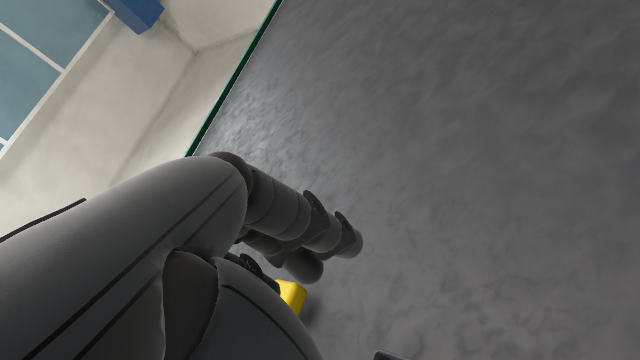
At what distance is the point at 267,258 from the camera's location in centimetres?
20.9

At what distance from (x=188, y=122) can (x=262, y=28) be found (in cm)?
266.6

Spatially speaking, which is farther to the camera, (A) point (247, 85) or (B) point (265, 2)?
(B) point (265, 2)

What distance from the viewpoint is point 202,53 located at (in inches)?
196.49

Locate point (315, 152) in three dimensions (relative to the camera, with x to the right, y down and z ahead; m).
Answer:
(-0.010, -0.060, 1.016)

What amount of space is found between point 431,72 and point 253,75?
27.84 inches

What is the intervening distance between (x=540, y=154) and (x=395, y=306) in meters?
0.30

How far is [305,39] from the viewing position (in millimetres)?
1378

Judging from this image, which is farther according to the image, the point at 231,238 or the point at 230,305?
the point at 231,238

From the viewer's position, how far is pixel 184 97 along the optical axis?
14.929 ft

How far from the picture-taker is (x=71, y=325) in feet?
0.20

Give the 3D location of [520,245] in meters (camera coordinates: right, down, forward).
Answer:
(0.260, 0.085, 0.605)

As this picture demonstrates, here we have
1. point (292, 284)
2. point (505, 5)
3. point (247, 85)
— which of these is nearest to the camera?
point (292, 284)

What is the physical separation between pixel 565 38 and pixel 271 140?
67.5 centimetres

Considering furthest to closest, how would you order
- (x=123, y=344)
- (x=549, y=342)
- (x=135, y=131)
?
1. (x=135, y=131)
2. (x=549, y=342)
3. (x=123, y=344)

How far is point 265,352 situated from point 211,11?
4690 millimetres

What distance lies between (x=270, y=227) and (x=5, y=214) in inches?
176.11

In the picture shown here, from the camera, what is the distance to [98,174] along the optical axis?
433.9 cm

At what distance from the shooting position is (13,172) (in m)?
3.86

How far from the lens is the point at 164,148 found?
411.5 cm

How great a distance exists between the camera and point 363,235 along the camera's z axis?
2.587 feet

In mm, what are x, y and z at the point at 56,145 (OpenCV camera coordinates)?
(-2315, -303, 4094)
